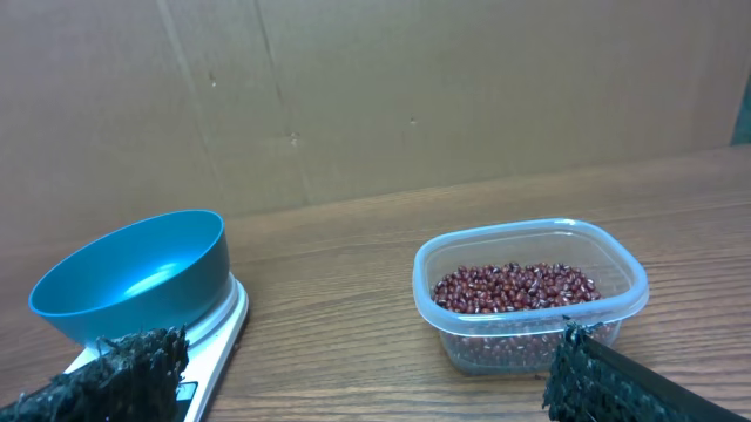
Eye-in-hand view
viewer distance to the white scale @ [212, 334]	14 in
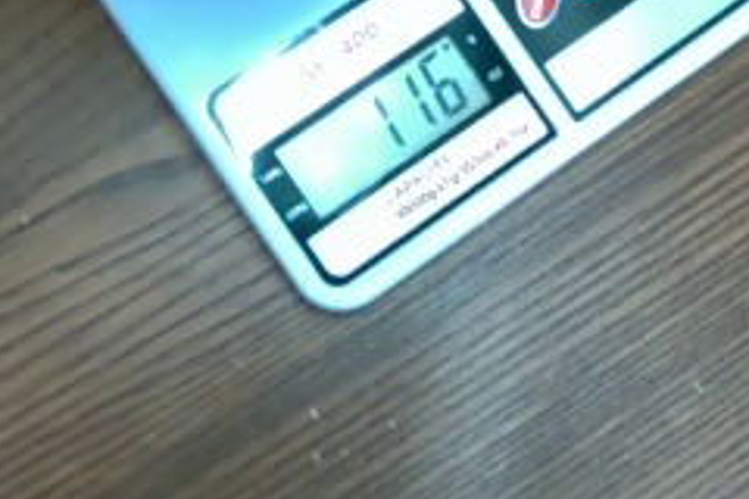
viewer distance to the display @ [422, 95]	10 in
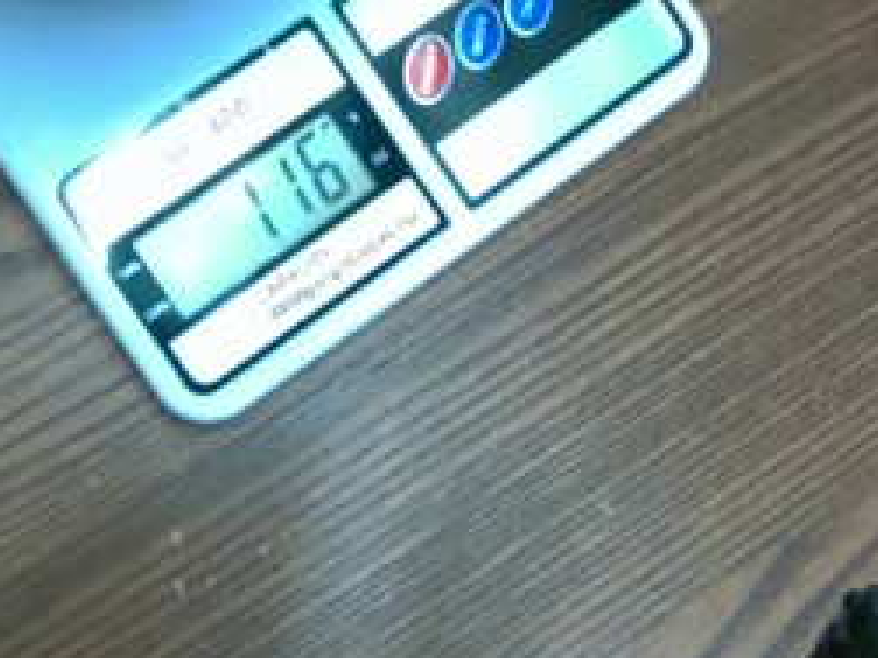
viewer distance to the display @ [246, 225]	10 in
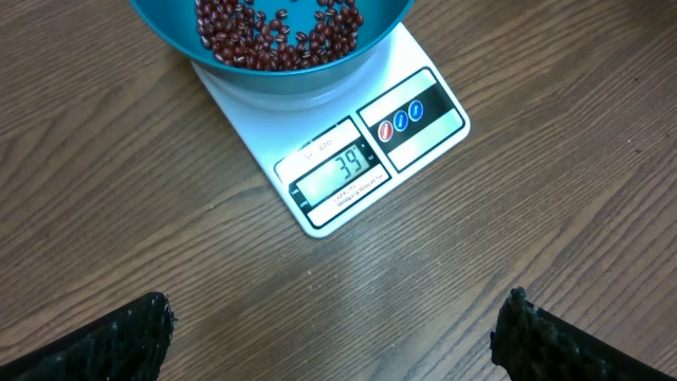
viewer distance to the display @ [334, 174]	10 in
